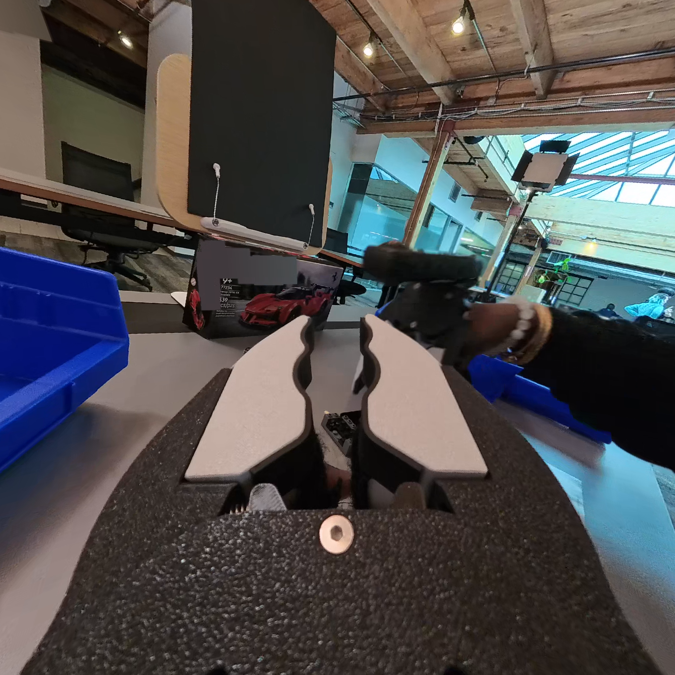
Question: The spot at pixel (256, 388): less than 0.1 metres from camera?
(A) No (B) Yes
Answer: (B) Yes

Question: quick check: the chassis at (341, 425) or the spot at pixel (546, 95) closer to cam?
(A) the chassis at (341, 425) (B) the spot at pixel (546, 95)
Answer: (A) the chassis at (341, 425)

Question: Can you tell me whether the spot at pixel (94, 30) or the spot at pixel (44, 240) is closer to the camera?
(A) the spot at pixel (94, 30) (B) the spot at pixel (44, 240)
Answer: (B) the spot at pixel (44, 240)

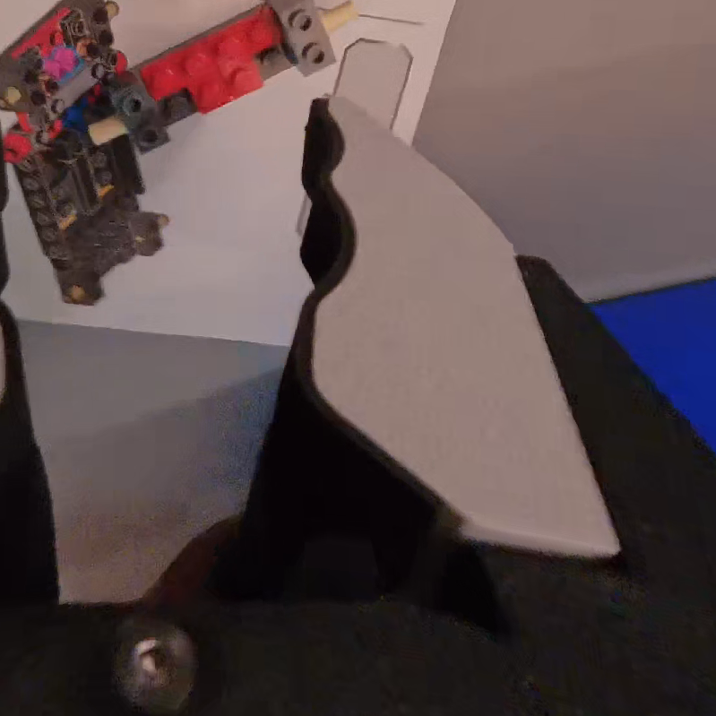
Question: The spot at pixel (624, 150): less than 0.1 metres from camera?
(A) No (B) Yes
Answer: (A) No

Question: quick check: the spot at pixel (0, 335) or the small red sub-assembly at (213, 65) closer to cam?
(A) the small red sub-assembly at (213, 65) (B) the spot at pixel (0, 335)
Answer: (B) the spot at pixel (0, 335)

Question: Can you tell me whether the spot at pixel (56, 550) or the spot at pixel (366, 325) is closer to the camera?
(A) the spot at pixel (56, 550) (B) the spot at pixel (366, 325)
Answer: (B) the spot at pixel (366, 325)

